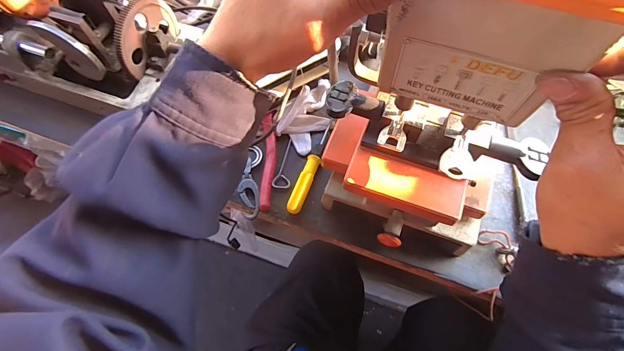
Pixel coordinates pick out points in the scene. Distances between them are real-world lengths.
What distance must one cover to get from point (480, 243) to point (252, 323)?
39.1 cm

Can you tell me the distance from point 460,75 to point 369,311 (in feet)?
3.000

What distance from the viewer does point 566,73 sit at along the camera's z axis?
0.168 metres

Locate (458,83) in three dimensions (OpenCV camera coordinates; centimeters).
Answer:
(9.3, -5.9, 20.9)

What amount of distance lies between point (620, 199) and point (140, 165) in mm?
258

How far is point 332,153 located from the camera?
0.331 m

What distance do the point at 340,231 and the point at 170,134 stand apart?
21.4cm

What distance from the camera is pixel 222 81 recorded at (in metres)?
0.194

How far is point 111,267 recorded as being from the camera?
20.9 cm

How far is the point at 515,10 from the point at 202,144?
18.3 centimetres

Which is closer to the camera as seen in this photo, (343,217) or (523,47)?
(523,47)

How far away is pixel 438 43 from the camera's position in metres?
0.186

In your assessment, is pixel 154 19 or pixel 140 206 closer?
pixel 140 206

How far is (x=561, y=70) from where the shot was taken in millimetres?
169

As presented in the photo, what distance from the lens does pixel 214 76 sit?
0.193 m

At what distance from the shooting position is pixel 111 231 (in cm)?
21.5

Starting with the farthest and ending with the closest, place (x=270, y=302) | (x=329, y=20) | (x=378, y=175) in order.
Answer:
(x=270, y=302), (x=378, y=175), (x=329, y=20)

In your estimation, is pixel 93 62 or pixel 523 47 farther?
pixel 93 62

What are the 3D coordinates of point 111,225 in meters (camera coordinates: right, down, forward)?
(-0.131, 0.033, 0.215)

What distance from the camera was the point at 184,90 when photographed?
0.197 m

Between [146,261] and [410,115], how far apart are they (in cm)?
23.4

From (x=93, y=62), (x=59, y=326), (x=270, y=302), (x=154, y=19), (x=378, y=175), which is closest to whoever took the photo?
(x=59, y=326)

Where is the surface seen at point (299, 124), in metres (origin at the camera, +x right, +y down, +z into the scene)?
(-0.015, -0.062, 0.398)
